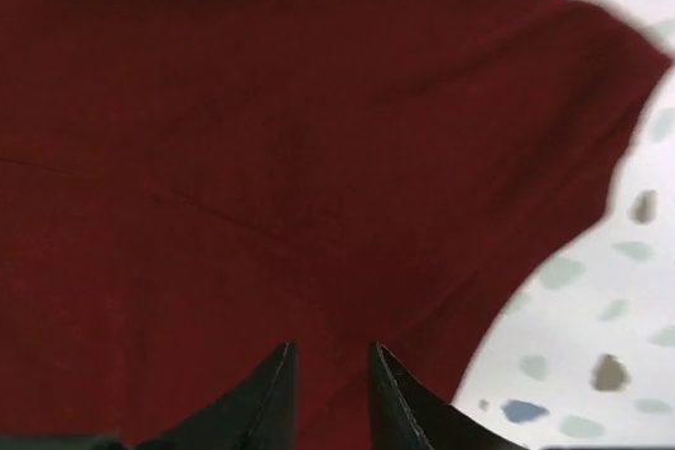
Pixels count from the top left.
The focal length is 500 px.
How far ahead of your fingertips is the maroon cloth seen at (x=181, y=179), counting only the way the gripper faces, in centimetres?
4.7

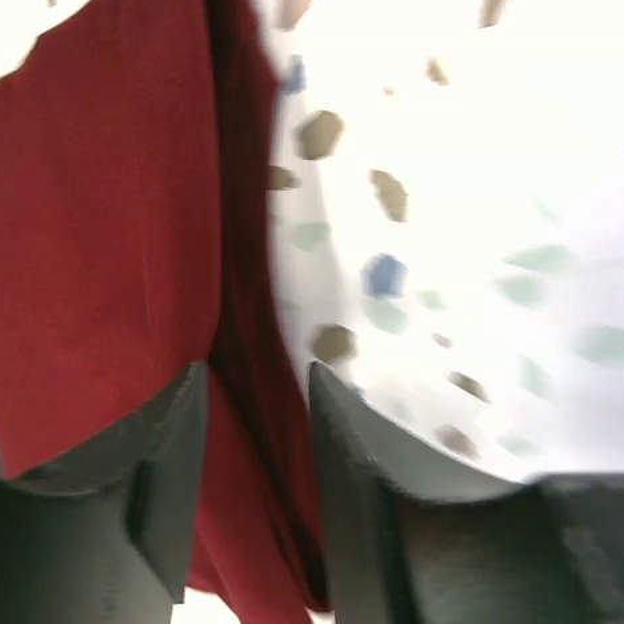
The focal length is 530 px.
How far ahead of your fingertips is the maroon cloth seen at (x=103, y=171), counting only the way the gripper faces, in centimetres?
8.6

